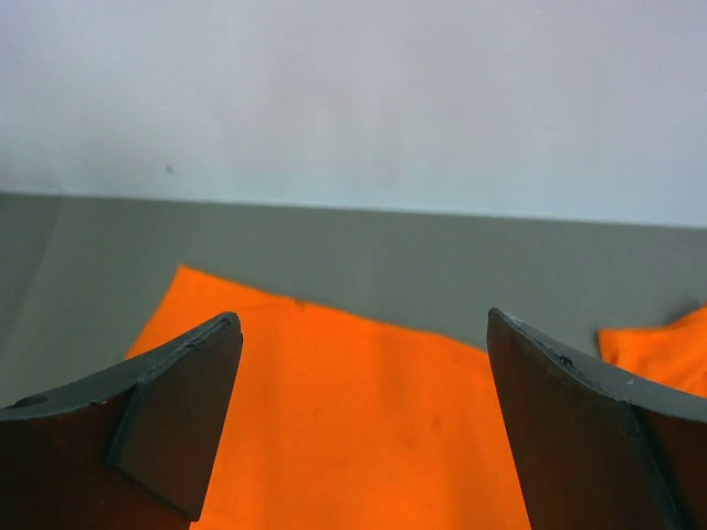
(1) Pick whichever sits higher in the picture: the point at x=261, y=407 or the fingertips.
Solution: the fingertips
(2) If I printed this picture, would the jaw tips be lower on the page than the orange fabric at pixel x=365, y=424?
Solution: no
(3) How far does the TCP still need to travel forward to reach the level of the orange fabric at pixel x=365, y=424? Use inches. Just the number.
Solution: 1.4
